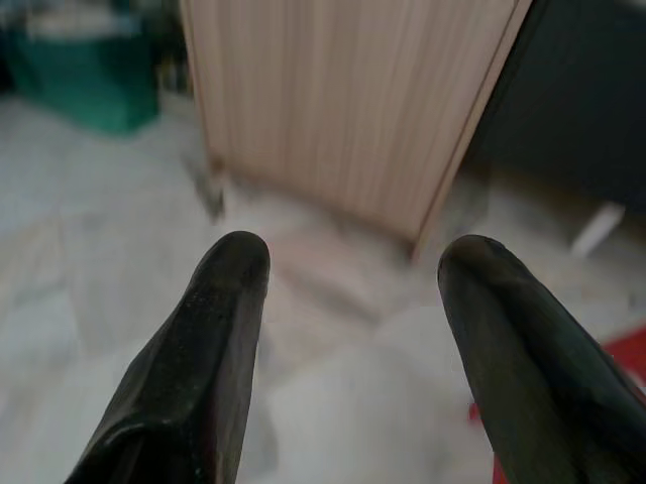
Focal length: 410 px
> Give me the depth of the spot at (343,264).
It's about 94.2 cm away.
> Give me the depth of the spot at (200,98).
It's about 90.1 cm away.
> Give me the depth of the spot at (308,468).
It's about 67.3 cm away.
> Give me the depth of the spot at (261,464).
It's about 66.9 cm away.
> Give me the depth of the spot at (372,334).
It's about 84.3 cm away.
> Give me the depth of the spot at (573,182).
It's about 85.2 cm away.
